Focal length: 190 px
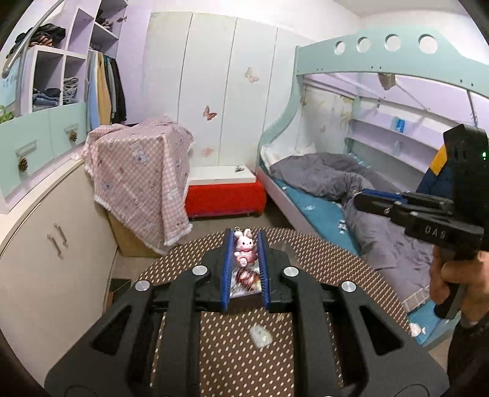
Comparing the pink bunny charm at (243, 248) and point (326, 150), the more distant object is point (326, 150).
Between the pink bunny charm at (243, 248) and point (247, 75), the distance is 1.70 metres.
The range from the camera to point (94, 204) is 0.79 metres.
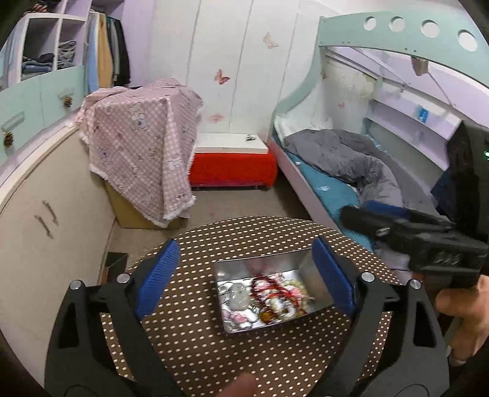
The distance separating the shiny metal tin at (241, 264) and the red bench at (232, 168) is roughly 1.23 metres.
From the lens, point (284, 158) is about 1.42 metres away.
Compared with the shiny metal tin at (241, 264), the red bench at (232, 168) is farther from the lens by 1.20 metres.
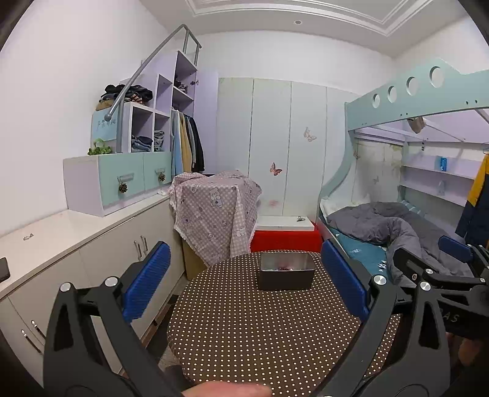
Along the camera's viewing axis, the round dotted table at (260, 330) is 0.31 metres out.
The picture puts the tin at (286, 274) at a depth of 0.43 metres.
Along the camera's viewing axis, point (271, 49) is 1.67 metres out.
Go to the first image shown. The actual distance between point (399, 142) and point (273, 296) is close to 2.01 metres.
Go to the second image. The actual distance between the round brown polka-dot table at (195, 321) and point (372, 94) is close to 2.40 metres.
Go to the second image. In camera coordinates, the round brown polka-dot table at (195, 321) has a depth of 0.20 metres.
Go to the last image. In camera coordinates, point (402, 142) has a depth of 1.68 metres.
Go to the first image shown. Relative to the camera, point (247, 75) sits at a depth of 1.46 metres.
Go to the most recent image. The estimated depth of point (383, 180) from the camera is 1.81 metres.
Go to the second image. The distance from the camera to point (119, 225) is 1.06 metres.
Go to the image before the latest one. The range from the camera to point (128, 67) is 0.93 metres.
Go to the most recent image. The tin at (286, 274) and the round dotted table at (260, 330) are 0.16 metres apart.
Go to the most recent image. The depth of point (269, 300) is 0.40 metres.
